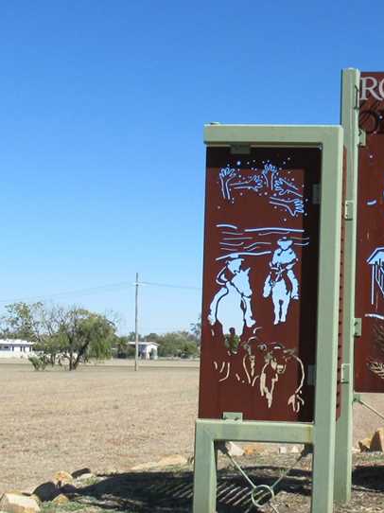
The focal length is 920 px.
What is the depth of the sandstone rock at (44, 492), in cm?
923.4
